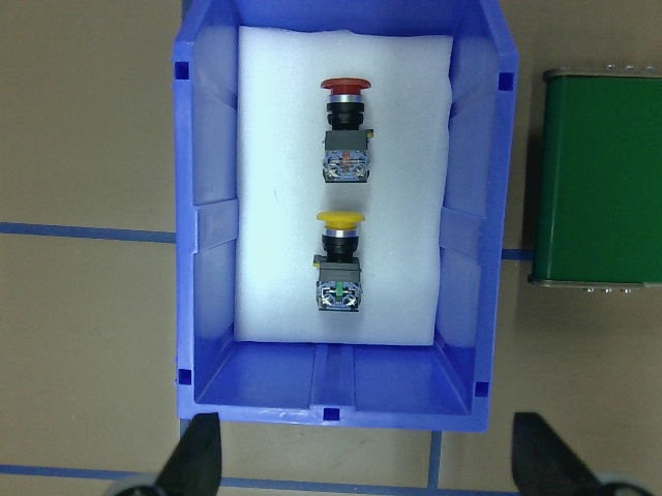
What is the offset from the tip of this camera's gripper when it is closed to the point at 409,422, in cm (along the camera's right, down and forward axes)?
(3.6, 5.4, 14.9)

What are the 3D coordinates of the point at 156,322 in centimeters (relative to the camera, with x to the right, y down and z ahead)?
(-16.3, 6.7, 44.3)

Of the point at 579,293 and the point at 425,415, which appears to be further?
the point at 579,293

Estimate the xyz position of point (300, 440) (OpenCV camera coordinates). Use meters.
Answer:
(-0.032, 0.182, 0.458)

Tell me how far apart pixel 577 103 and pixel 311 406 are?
285 mm

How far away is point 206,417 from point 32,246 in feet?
1.253

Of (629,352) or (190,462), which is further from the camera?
(629,352)

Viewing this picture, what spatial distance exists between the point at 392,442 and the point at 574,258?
9.35 inches

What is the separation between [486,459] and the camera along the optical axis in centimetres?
45.9

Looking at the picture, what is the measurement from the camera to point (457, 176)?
1.175 ft

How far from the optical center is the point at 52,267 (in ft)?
1.433

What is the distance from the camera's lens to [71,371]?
0.450 metres

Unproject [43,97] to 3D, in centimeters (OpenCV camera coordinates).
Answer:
(-25.2, -13.3, 41.6)

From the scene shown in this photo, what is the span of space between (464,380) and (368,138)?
199mm

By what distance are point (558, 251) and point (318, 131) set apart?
0.208 metres

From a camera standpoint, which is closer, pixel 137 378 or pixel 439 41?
pixel 439 41

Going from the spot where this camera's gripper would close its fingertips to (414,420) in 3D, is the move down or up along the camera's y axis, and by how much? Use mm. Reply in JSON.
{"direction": "down", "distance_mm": 52}

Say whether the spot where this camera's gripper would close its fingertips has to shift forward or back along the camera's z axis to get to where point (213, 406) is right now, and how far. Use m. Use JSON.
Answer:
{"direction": "forward", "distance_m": 0.152}

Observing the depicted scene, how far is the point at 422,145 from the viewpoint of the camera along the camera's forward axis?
15.28 inches

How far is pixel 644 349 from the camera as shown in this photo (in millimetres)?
444

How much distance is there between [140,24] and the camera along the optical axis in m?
0.408

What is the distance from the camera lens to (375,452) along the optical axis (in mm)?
459

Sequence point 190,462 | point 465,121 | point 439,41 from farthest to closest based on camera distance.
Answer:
point 439,41 → point 465,121 → point 190,462

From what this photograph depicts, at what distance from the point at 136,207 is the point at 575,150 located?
0.364m

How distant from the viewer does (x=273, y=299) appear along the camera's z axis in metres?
0.407

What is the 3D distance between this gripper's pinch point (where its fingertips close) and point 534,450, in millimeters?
52

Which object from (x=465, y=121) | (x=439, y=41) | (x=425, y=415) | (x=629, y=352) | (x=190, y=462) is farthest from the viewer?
(x=629, y=352)
